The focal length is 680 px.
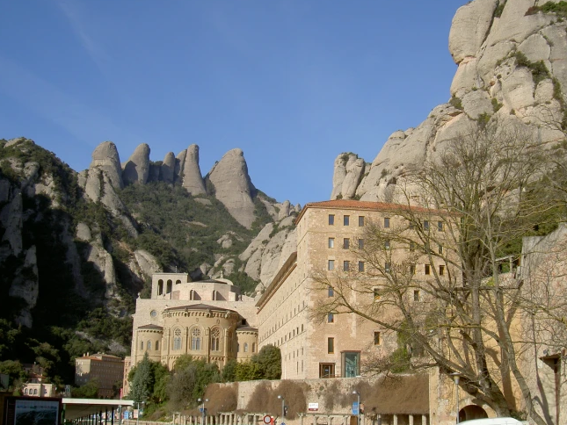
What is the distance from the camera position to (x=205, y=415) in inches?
2921

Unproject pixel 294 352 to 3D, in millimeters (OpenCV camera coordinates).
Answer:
(1094, 14511, 70339)

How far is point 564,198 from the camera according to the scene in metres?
26.9

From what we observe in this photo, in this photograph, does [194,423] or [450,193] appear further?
[194,423]

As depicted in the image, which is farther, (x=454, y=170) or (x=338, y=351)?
(x=338, y=351)

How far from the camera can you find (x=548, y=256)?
28.6 meters

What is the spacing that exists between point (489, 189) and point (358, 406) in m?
23.0

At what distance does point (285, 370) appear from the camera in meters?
76.1

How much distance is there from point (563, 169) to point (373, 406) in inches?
1106

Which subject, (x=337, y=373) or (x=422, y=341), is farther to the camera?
(x=337, y=373)

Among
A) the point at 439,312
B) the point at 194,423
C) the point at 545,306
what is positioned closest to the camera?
the point at 545,306

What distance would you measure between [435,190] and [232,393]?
161 feet

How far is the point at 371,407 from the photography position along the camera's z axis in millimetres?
49561

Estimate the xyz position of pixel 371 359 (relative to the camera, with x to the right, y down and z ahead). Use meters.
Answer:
(7.55, 12.65, 58.22)

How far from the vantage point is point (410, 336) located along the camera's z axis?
29.8 metres

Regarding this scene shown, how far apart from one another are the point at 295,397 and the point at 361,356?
800cm

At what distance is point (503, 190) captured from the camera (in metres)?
33.9

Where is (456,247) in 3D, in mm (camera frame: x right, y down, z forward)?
(8444, 1694, 33050)

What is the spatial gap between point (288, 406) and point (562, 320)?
123 ft

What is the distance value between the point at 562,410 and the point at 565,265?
5.83 metres

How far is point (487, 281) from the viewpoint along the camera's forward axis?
36247 millimetres

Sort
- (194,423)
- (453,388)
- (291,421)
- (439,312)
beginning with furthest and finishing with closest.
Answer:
(194,423)
(291,421)
(453,388)
(439,312)

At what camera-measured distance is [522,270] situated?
102 feet
